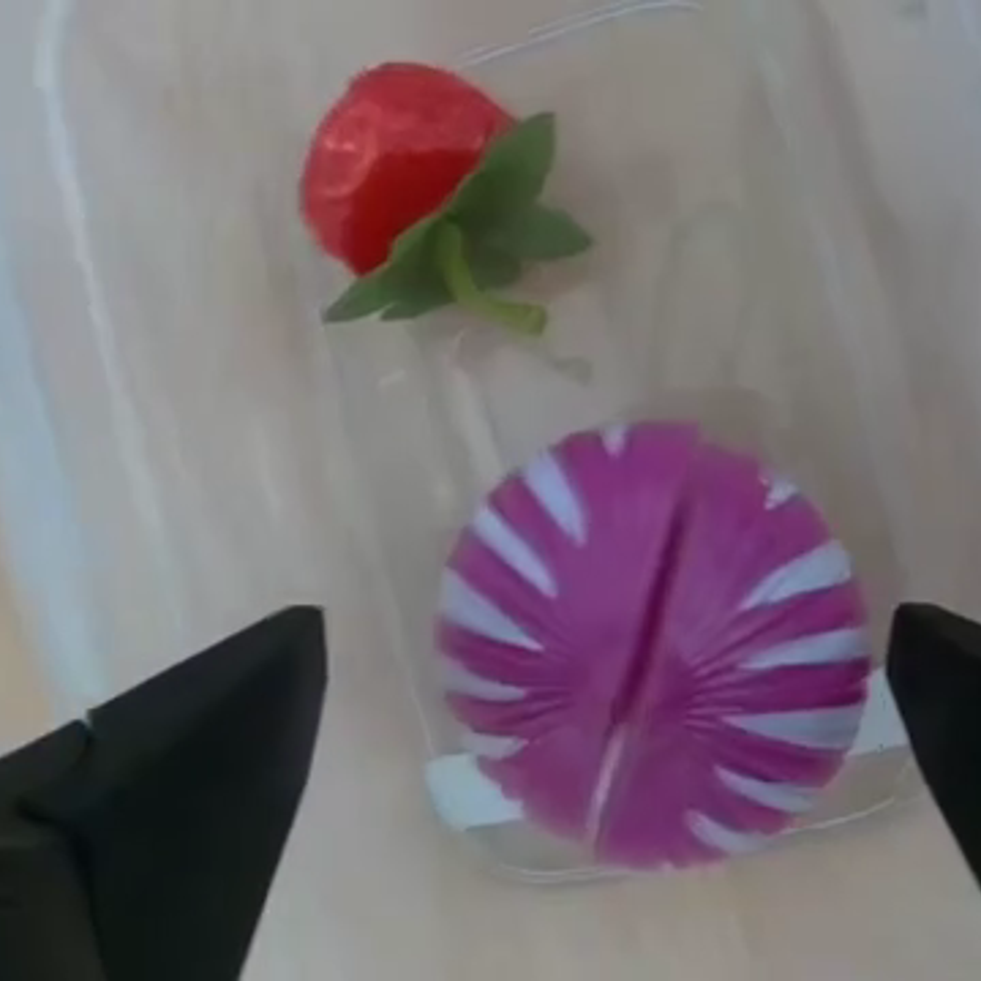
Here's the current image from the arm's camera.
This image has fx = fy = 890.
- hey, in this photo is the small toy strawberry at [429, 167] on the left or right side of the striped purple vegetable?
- left
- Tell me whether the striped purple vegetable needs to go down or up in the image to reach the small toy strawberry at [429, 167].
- up
